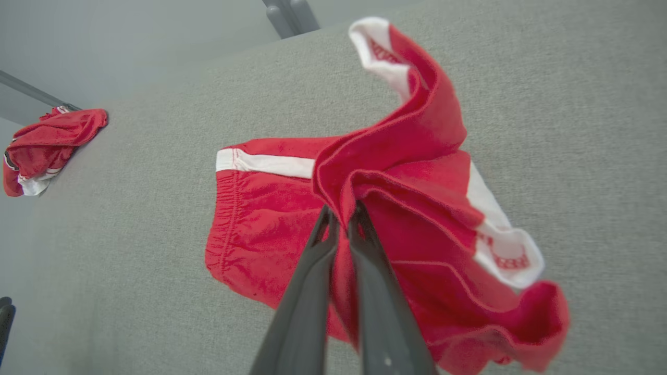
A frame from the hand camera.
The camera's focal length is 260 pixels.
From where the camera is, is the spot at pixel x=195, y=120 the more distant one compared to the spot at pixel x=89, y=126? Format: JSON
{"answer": false}
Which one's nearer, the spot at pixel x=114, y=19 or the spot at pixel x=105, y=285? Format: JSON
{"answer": "spot at pixel x=105, y=285"}
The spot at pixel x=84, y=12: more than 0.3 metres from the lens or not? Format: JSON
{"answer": true}
